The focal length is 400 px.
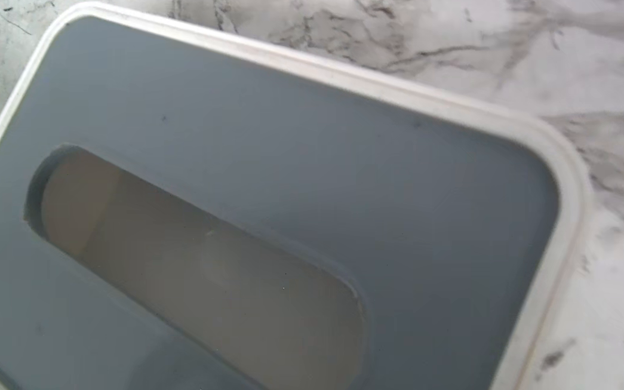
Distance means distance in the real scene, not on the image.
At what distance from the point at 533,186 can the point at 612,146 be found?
0.262ft

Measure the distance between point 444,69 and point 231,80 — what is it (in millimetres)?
90

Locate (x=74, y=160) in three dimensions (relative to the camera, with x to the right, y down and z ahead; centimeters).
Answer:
(-7.5, -1.0, 11.9)

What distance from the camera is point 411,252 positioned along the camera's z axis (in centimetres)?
8.4

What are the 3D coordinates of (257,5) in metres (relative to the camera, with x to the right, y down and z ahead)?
(-0.027, -0.083, 0.194)

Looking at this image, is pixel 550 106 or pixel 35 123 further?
pixel 550 106

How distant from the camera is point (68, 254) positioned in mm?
106

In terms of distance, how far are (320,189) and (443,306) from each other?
3.5 centimetres

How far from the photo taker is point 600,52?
0.490 feet

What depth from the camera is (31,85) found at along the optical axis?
12.7 centimetres

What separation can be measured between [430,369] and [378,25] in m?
0.14

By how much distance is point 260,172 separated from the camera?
9.9cm

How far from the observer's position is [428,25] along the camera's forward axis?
0.17 meters

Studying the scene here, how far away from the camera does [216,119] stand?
10.7 cm

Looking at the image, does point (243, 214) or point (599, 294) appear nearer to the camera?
point (243, 214)

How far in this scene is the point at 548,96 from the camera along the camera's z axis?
149 millimetres

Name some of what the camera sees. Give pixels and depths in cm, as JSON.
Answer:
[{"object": "grey slotted lid", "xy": [400, 181], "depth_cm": 8.9}]

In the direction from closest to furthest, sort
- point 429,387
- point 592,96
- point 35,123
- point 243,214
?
point 429,387, point 243,214, point 35,123, point 592,96
